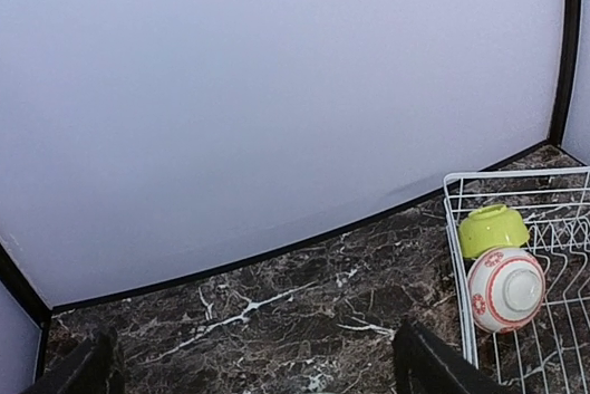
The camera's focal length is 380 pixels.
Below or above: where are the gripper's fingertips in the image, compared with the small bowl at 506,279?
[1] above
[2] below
[2] below
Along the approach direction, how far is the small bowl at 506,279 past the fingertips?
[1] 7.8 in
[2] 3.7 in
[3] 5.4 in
[1] 7.8 in
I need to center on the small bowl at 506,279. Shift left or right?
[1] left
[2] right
[2] right
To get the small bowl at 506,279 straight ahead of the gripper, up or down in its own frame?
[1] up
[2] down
[2] down
